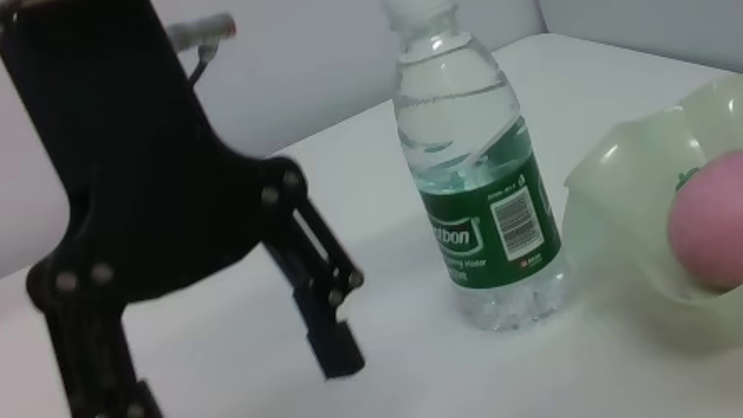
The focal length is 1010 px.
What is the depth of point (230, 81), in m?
0.848
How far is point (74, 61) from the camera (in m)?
0.308
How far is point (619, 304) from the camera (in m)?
0.493
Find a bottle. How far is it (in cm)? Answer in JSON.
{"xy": [463, 131], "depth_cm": 46.0}
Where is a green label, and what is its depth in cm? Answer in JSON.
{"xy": [497, 232], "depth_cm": 47.4}
